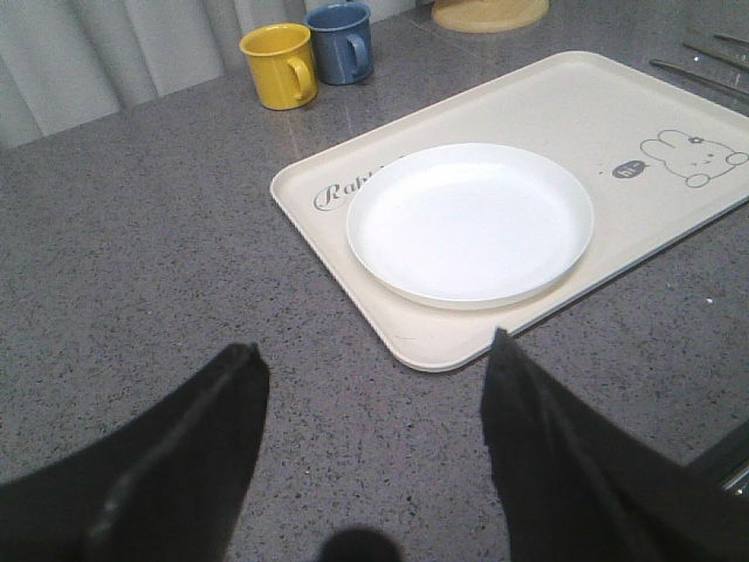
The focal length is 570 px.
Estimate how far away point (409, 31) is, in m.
0.74
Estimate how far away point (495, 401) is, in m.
0.11
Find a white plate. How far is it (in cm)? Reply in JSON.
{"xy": [474, 225], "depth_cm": 44.4}
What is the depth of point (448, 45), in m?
0.69
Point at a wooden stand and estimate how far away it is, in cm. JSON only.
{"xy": [489, 22], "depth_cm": 70.9}
